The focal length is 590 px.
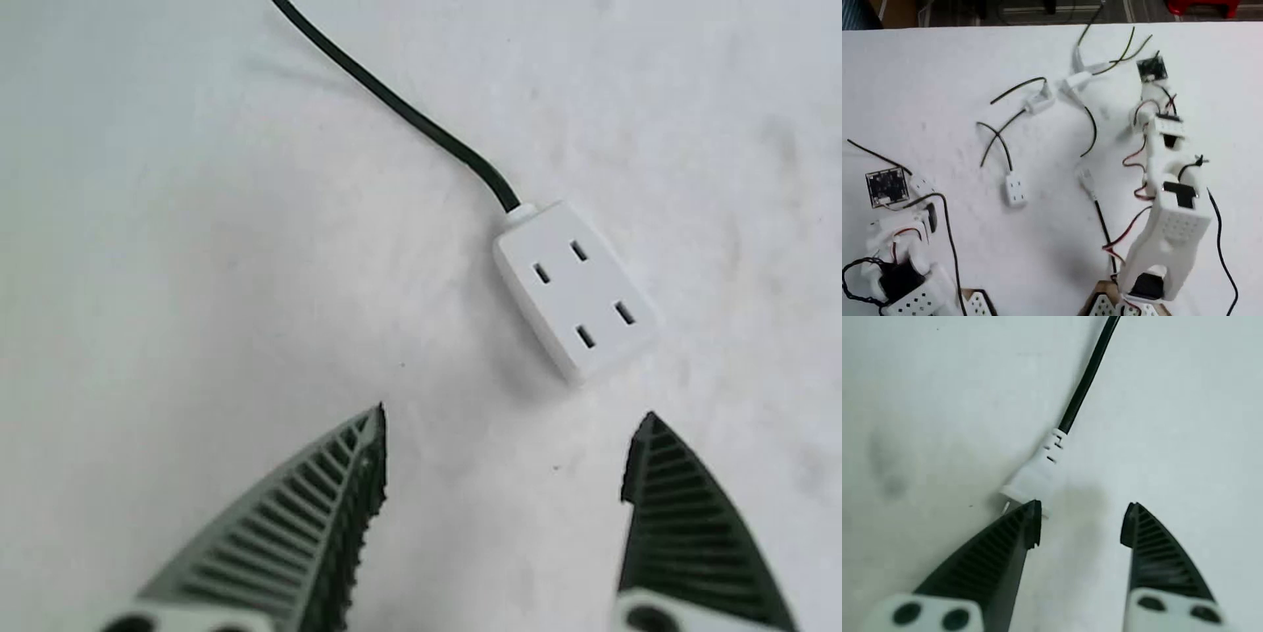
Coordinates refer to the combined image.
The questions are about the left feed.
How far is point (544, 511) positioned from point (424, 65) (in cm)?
16.6

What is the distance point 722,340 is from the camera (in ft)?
0.555

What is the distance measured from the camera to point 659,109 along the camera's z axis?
19.9 centimetres

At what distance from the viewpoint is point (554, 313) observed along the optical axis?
165 millimetres

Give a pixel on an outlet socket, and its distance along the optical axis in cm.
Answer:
(573, 290), 16.6 cm

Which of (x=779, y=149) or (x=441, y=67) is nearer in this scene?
(x=779, y=149)

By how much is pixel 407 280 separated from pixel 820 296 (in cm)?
12.1

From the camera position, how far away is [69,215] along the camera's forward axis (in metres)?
0.242

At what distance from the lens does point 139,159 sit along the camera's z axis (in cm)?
24.4

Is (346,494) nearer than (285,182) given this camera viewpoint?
Yes

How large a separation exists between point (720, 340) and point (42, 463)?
8.75 inches

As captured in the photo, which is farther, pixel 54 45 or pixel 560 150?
pixel 54 45

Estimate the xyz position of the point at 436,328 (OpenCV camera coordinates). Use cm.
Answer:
(0.5, 0.4, 18.9)

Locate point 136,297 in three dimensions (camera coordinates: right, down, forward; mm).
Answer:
(-106, -7, 220)

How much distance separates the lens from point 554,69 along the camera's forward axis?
0.213m

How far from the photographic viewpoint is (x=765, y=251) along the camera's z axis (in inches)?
6.89

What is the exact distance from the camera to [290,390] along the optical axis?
193mm

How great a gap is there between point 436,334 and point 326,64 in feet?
0.413
